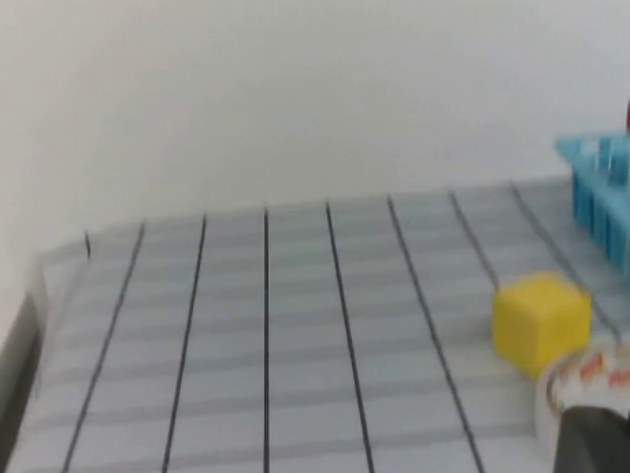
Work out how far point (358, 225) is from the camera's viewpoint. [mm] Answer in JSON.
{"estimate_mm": 647}
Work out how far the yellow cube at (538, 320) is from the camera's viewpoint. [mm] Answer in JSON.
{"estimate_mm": 428}
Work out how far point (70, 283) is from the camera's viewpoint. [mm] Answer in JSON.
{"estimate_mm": 640}
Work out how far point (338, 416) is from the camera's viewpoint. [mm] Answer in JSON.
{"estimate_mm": 430}
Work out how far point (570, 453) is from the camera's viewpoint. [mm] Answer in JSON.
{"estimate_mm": 107}
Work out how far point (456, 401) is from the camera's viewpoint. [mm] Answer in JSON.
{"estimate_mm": 435}
